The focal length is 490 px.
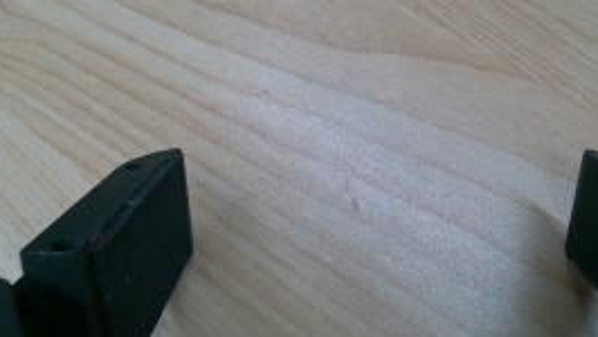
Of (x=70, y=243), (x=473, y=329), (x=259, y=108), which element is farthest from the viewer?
(x=259, y=108)

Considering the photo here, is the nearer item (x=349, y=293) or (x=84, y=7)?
(x=349, y=293)

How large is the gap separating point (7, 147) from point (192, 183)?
1.77 inches

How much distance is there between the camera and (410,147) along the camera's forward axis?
0.109 metres

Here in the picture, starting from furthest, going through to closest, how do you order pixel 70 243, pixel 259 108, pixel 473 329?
1. pixel 259 108
2. pixel 473 329
3. pixel 70 243

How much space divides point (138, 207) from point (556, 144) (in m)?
0.089

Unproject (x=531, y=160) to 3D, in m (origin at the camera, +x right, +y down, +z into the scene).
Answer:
(0.052, -0.002, 0.105)

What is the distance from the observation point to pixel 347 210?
0.104m

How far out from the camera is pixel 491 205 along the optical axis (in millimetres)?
101

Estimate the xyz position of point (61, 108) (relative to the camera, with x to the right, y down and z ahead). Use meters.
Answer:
(-0.056, -0.014, 0.121)

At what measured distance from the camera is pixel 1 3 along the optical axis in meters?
0.138

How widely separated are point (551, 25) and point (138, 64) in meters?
0.107

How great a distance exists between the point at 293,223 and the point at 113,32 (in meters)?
0.072

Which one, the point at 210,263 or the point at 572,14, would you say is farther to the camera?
the point at 572,14

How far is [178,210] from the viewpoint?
88 millimetres

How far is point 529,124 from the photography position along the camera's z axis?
109 mm

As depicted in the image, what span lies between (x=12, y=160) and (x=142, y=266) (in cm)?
6.0

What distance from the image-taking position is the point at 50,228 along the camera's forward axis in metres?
0.066

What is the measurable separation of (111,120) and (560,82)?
0.356 feet

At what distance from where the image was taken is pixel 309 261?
0.326ft

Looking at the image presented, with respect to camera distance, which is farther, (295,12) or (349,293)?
(295,12)

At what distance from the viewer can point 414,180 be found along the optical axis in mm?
105

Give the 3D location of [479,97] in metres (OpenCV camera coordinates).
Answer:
(0.043, -0.017, 0.113)
